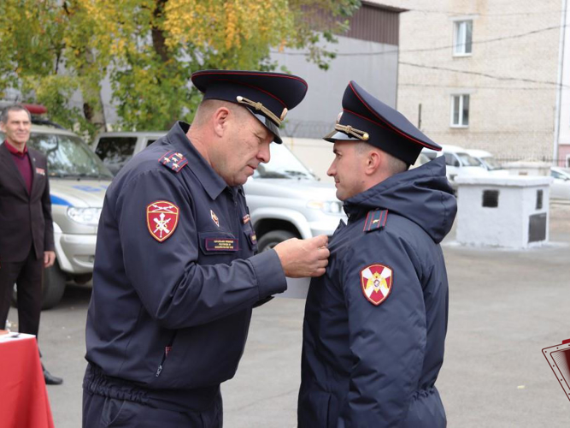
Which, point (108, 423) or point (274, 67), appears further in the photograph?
point (274, 67)

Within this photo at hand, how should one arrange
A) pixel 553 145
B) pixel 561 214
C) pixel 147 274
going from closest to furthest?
pixel 147 274 < pixel 561 214 < pixel 553 145

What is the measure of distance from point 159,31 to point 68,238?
5.43 metres

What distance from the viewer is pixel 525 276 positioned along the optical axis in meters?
11.2

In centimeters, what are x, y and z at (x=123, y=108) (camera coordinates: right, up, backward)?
(-262, 171, -1284)

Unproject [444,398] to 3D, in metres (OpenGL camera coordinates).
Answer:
(1.16, -1.34, -5.71)

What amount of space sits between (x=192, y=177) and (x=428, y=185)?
2.38ft

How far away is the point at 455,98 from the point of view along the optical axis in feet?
124

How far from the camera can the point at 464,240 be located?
47.9 ft

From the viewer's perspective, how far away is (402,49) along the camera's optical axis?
39.7m

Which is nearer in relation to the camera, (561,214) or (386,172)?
(386,172)

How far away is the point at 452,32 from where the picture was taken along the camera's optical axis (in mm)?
37807

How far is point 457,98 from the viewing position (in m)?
37.8

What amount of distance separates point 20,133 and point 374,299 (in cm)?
457

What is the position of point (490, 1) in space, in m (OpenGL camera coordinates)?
(9.67, 10.01, -36.97)

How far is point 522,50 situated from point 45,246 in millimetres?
33001

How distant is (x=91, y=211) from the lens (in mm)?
8387

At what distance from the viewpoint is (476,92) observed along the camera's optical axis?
1458 inches

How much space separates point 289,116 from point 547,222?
9955 mm

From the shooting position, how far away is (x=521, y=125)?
117 feet

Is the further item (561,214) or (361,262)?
(561,214)

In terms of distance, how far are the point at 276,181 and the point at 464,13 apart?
98.2 feet

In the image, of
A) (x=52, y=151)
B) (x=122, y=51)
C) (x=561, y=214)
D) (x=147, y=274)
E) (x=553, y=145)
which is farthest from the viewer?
(x=553, y=145)
